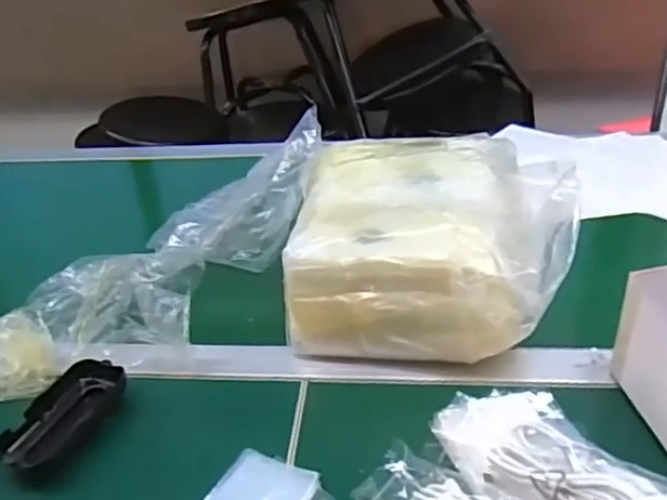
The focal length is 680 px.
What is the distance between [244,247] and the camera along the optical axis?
2.413ft

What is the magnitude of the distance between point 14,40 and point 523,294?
2.181 meters

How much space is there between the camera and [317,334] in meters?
0.572

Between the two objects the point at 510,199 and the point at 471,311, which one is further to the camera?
the point at 510,199

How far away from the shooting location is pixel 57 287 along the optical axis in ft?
2.074

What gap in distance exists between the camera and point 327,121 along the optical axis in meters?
1.567

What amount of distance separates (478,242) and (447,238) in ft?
0.079

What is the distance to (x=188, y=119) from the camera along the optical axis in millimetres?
1713

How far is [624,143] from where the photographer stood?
91.5 centimetres

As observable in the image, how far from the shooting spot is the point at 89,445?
21.18 inches

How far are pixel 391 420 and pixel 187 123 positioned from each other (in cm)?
133.0

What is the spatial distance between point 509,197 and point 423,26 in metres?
1.193

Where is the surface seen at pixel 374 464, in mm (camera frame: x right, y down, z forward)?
(29, 155, 494)

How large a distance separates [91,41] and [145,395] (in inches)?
80.62

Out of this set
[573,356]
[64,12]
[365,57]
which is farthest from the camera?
[64,12]

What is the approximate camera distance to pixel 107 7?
229.3cm

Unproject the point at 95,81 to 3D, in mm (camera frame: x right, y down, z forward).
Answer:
(-828, -587, 2353)

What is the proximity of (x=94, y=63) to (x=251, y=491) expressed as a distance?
7.127ft

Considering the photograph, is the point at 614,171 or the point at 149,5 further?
the point at 149,5

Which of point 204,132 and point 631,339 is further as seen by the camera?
point 204,132

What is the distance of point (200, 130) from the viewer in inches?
68.25

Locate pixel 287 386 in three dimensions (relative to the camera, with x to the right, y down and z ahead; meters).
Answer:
(-0.039, 0.115, 0.572)

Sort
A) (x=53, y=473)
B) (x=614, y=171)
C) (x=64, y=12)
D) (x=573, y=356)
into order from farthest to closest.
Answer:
(x=64, y=12) > (x=614, y=171) > (x=573, y=356) > (x=53, y=473)
